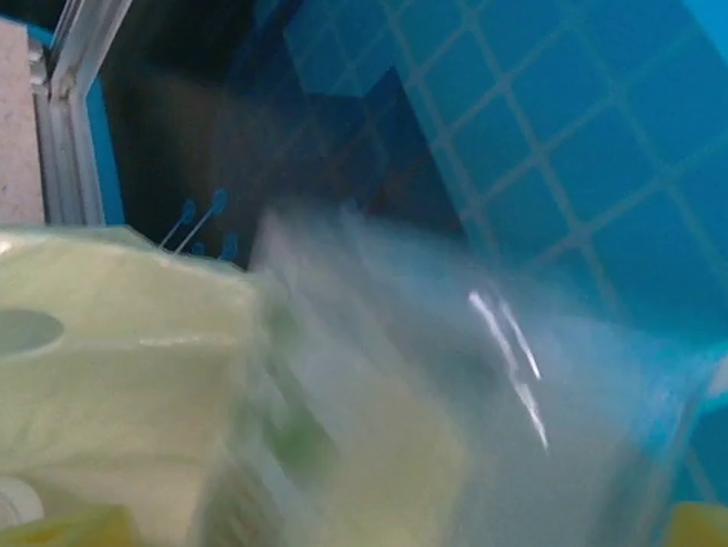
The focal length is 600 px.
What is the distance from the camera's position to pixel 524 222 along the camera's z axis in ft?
0.768

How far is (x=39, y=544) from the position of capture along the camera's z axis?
7.6 cm

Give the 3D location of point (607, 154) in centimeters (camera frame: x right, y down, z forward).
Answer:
(8.6, -4.2, 21.1)

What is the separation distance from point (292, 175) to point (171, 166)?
0.541ft

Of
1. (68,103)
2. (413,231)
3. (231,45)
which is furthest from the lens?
(68,103)

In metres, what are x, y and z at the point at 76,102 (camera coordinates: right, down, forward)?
(-0.263, -0.156, 0.568)

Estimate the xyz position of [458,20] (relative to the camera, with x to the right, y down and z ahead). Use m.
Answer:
(0.042, -0.110, 0.268)

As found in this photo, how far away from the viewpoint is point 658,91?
0.199 meters

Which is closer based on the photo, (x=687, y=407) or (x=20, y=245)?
(x=20, y=245)

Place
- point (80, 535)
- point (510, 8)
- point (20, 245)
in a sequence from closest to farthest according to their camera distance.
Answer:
point (80, 535) < point (20, 245) < point (510, 8)

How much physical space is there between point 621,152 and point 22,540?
201mm

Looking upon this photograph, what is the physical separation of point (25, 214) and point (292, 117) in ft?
0.796

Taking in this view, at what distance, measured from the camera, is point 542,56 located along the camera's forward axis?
234 millimetres

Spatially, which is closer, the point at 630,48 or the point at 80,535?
the point at 80,535

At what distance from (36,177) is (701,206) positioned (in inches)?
18.70

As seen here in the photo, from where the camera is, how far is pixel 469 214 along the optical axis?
255 mm

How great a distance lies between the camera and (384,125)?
0.298m

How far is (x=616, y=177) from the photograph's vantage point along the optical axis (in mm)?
208

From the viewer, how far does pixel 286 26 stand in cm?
37.0

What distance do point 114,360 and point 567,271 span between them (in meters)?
0.155

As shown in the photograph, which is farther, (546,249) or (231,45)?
(231,45)

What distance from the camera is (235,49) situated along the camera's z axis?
0.412 metres

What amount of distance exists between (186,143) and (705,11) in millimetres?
359
